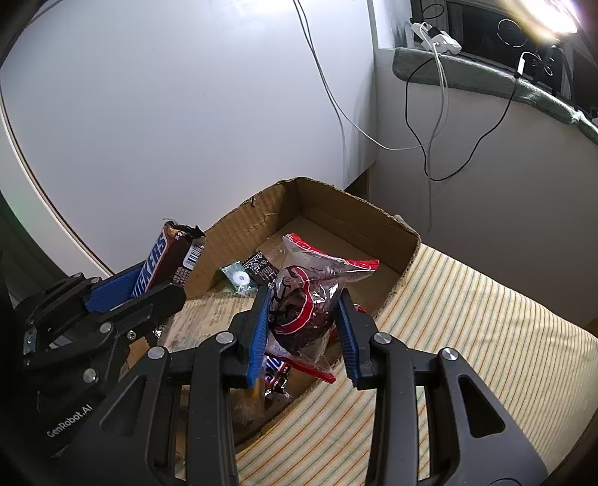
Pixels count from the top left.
### Tell me the distance between the camera and pixel (269, 155).
[1] 18.4 cm [2] 58.8 cm [3] 32.9 cm
3

### Could you estimate how far pixel (344, 48) is from the camera?
[1] 56.5 cm [2] 32.2 cm [3] 99.0 cm [4] 18.4 cm
2

### Need to know how much deeper pixel (355, 65) is than pixel (412, 283).
[1] 7.6 cm [2] 3.9 cm [3] 14.9 cm
3

### At what distance from the camera does pixel (178, 273) appear?
[1] 5.1 cm [2] 11.1 cm
2

### From where the camera is, is pixel (468, 123) the more distant one compared to pixel (447, 290)?
[1] Yes [2] No
1

### distance from pixel (269, 155) to pixel (178, 273)?
[1] 13.4 cm [2] 26.0 cm
2

